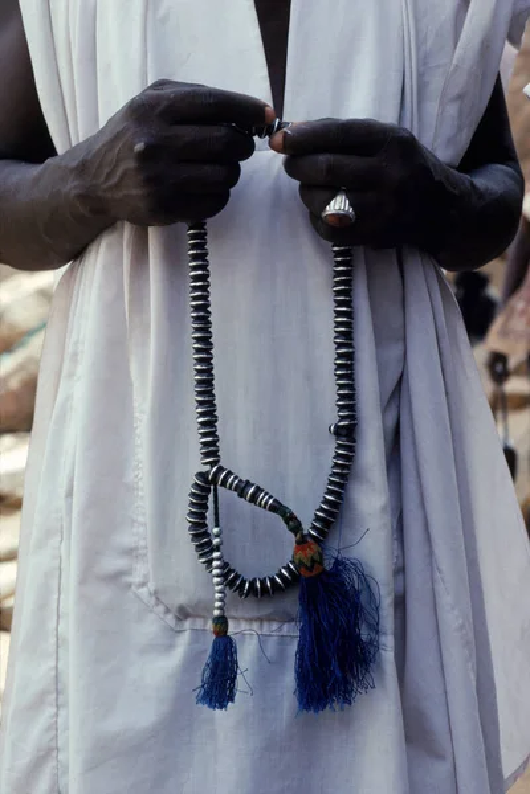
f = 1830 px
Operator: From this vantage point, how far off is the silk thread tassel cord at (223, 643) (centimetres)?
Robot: approx. 139.5 cm
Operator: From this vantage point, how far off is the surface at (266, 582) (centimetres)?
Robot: approx. 142.3 cm
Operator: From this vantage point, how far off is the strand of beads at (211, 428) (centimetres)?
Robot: approx. 142.9 cm
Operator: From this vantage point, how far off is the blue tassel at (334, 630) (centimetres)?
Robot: approx. 139.2 cm
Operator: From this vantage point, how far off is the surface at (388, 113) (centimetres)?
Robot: approx. 148.4 cm
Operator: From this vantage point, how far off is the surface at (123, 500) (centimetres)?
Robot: approx. 145.4 cm
